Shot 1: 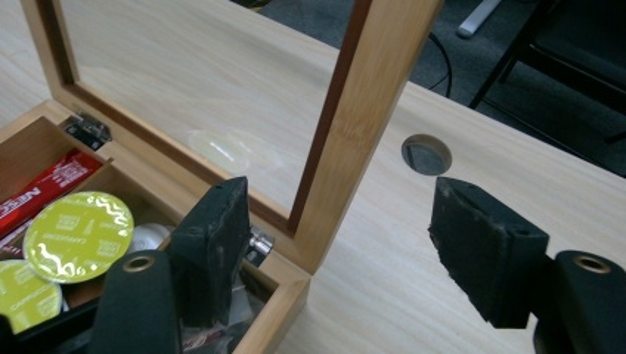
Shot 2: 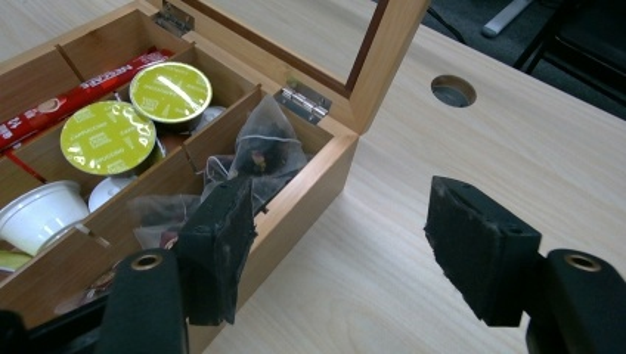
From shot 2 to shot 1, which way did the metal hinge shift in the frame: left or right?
left
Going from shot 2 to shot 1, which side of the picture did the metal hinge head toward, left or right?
left
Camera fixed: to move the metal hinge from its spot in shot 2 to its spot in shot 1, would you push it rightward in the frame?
no
